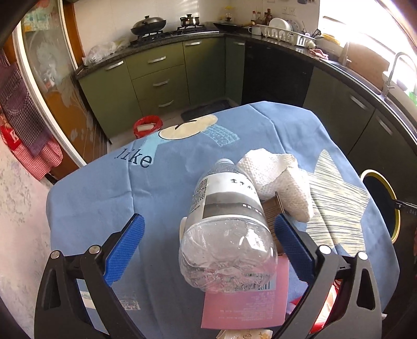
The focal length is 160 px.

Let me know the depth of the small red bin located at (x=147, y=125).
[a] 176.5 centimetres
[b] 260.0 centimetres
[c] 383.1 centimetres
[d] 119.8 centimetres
d

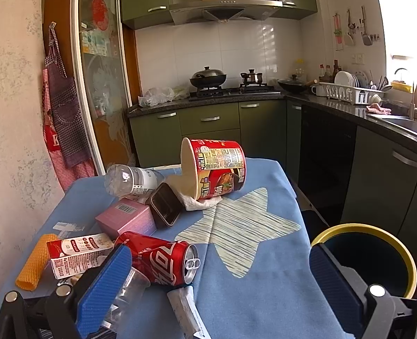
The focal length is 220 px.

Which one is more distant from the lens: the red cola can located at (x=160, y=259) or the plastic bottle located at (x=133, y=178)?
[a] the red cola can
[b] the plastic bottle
b

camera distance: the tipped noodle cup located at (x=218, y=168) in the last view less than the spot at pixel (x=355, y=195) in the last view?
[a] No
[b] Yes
b

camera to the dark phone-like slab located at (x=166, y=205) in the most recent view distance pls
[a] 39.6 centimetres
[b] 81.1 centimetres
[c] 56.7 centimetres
a

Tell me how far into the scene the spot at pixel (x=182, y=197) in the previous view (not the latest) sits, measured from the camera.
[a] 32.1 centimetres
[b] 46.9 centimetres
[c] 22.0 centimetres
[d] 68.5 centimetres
c

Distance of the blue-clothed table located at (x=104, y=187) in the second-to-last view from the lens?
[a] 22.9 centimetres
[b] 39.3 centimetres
a

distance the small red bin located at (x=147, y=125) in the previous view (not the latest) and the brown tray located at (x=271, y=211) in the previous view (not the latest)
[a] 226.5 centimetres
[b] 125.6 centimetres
b

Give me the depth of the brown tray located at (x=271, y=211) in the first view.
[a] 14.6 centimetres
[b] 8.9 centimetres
a

